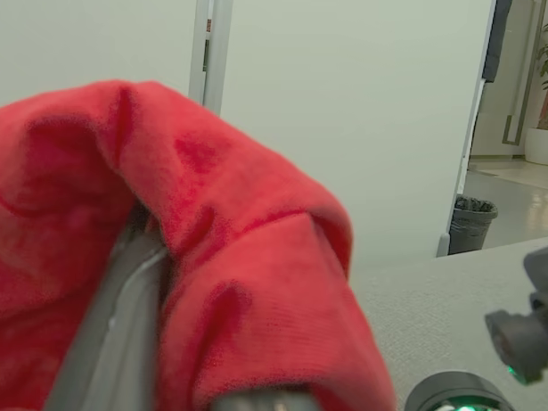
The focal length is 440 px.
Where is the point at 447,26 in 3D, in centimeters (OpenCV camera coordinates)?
(46.6, -49.2, 129.9)

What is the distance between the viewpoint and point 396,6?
1152 mm

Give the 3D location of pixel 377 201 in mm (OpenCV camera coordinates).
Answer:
(282, -12, 1327)

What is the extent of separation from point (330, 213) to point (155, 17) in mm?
800

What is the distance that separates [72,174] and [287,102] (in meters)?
0.981

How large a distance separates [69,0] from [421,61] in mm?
955

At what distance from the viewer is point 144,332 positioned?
0.225ft

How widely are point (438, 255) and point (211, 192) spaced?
1.613 metres

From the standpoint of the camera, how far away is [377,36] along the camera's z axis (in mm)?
1146

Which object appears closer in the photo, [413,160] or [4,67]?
[4,67]

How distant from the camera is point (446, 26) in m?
1.298

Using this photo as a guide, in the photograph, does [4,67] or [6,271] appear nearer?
[6,271]

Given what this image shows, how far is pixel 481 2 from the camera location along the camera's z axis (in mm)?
1353

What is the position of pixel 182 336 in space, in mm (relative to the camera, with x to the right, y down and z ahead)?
(-15, 21, 71)

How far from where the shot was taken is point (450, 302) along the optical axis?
73.6cm

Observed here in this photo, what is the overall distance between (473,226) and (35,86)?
4.776ft

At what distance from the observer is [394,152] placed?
1.317m

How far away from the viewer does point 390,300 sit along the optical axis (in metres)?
0.723

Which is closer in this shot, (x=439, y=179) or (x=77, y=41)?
(x=77, y=41)

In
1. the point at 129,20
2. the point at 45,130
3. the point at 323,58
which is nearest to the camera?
the point at 45,130

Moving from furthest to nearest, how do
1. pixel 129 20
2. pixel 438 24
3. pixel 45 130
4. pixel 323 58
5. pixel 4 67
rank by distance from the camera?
1. pixel 438 24
2. pixel 323 58
3. pixel 129 20
4. pixel 4 67
5. pixel 45 130

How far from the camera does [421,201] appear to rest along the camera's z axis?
1.461 metres

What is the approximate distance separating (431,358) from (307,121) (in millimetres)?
639
